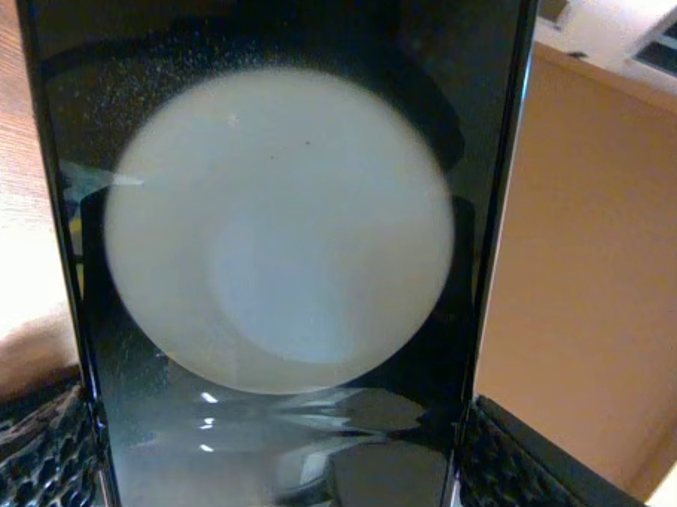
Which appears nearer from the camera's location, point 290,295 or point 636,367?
point 290,295

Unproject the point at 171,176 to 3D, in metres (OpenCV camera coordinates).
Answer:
(-0.026, -0.012, 0.073)

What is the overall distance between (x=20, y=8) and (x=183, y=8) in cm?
2.3

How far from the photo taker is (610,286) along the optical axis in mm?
881

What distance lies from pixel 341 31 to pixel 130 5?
3.0 centimetres

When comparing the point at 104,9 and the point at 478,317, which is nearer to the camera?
the point at 104,9

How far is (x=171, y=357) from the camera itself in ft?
0.28

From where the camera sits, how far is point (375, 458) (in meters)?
0.10

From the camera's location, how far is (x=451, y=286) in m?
0.09

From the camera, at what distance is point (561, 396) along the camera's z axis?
0.89m

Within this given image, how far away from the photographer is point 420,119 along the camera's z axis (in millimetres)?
75

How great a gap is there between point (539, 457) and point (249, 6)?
77 mm

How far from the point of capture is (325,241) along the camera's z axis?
0.08 metres

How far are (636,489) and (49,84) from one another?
3.441 ft

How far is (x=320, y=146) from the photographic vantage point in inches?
2.94

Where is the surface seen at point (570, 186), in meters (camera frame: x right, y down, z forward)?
(0.405, -0.118, 0.891)

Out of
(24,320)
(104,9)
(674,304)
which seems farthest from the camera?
(674,304)

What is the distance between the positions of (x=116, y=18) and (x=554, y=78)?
3.206ft

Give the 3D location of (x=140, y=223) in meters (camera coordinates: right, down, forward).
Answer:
(-0.032, -0.005, 0.075)

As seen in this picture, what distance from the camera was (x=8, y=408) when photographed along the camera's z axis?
0.41m

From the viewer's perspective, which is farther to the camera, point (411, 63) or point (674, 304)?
point (674, 304)

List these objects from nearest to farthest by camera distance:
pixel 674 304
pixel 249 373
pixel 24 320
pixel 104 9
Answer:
pixel 104 9 < pixel 249 373 < pixel 24 320 < pixel 674 304

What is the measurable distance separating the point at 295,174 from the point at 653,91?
40.14 inches
